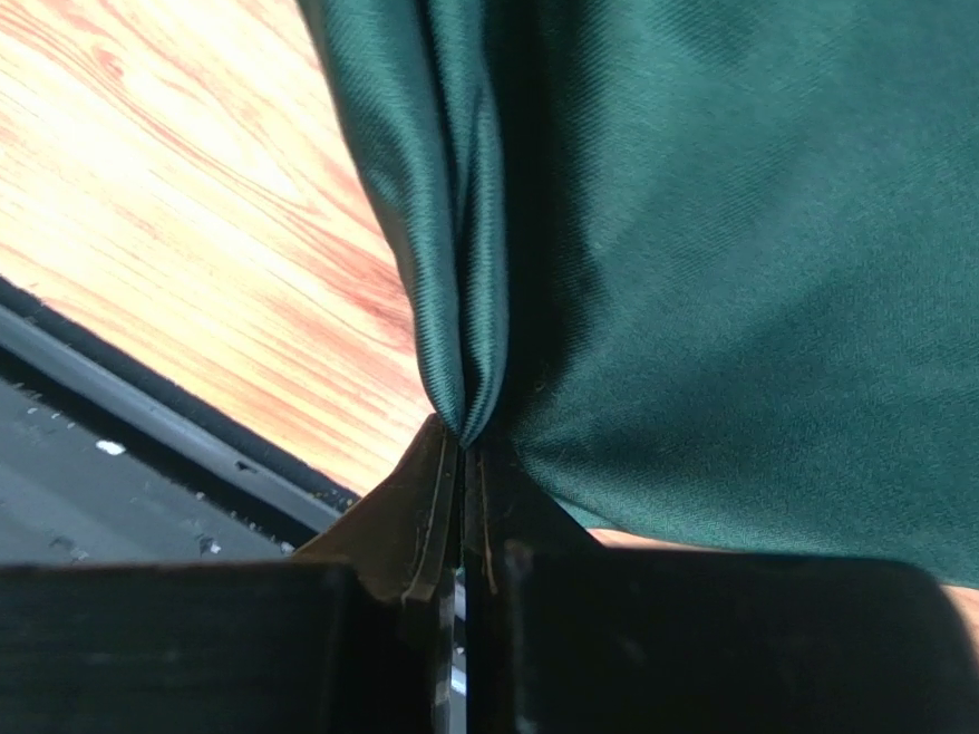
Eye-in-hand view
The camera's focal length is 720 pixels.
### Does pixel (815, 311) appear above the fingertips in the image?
yes

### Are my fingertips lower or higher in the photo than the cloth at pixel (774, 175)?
lower

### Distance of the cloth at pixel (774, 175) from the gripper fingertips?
about 0.076 m

